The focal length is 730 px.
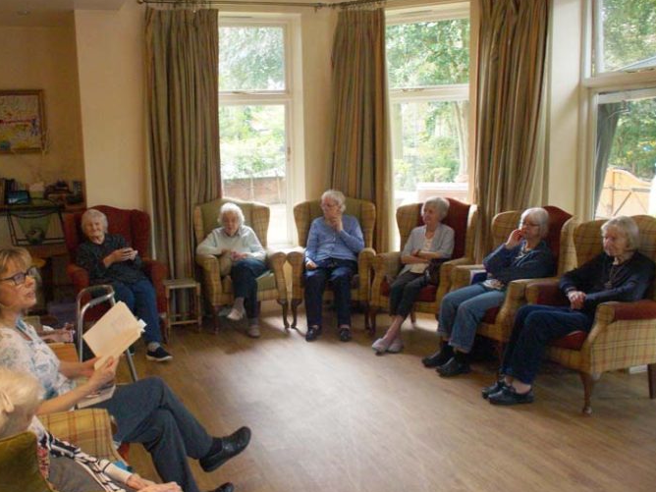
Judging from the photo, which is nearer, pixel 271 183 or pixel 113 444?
pixel 113 444

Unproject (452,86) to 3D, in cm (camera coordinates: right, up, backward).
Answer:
(101, 130, -597)

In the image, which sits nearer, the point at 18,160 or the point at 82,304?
the point at 82,304

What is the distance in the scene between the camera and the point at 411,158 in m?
6.21

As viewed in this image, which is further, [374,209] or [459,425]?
[374,209]

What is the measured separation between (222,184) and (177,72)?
39.6 inches

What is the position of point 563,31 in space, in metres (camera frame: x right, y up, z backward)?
(1.62, 1.47, -5.06)

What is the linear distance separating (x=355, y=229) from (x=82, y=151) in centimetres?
229

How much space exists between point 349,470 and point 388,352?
1.79 metres

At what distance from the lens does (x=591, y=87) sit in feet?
16.8

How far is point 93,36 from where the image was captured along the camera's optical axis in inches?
219

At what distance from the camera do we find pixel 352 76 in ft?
19.6

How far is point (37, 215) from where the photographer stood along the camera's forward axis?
6037mm

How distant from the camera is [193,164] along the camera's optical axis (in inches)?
227

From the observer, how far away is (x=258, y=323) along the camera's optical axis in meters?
5.71

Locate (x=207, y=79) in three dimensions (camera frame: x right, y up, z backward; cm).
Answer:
(-95, 132, -573)

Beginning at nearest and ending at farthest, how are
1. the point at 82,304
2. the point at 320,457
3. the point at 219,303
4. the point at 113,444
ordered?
the point at 113,444, the point at 320,457, the point at 82,304, the point at 219,303

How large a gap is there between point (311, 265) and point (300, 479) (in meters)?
2.51

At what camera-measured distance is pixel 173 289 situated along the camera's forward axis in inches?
220

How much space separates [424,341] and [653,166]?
1.90 m

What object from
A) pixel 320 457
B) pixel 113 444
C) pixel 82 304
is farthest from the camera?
pixel 82 304

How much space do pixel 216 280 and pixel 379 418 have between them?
210 centimetres

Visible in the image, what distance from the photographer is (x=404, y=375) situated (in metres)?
4.46
